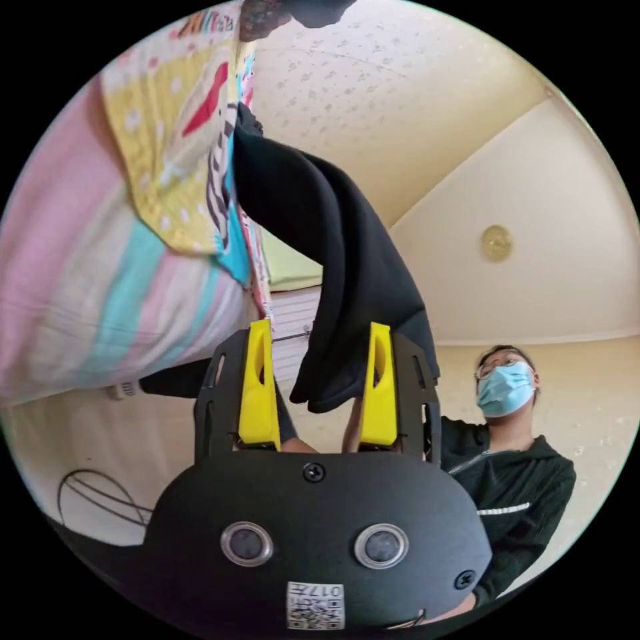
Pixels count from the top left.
**Is it pixel (x=287, y=491) or pixel (x=218, y=405) that's farther from the camera?**
pixel (x=218, y=405)

**the depth at pixel (x=400, y=419) (cm)?**
6.6 cm

**Pick the nearer of pixel (x=435, y=319) and pixel (x=249, y=439).**
pixel (x=249, y=439)

**Along the viewing direction, how far away is pixel (x=387, y=407) (cm)?**
7.1 cm

**Give the depth of pixel (x=395, y=437) relative to the camera. I need it in cm.**
6.1 cm

**Now find how far pixel (x=287, y=491) is from pixel (x=400, y=419). I need it in cm.**
4.9 cm

**What's the spatial distance between pixel (x=435, y=319) and pixel (x=395, y=437) (cm)?**
301.5 cm

